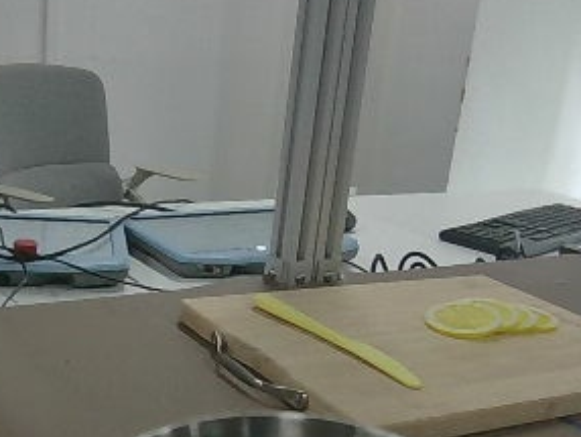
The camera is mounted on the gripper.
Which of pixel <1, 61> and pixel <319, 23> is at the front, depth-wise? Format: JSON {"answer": "pixel <319, 23>"}
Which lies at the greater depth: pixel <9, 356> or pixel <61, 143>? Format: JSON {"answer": "pixel <61, 143>"}
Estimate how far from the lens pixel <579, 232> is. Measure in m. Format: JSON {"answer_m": 1.7}
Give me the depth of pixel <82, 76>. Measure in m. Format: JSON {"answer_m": 2.4}
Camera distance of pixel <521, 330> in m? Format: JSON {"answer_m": 0.8}
